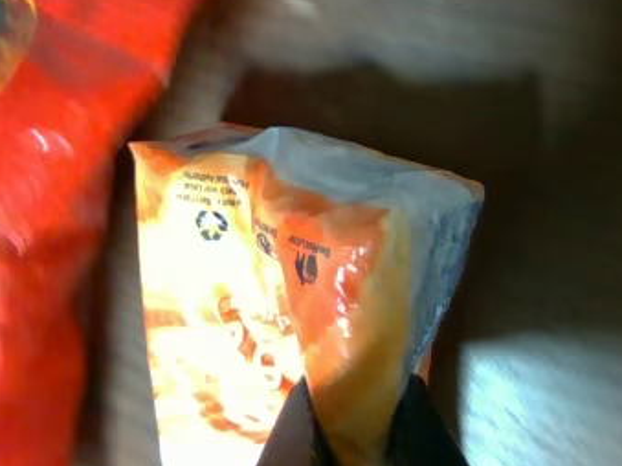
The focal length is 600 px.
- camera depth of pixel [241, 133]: 9.8 cm
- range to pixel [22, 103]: 9.0 cm
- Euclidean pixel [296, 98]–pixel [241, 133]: 1.1 cm
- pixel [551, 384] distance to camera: 10.0 cm
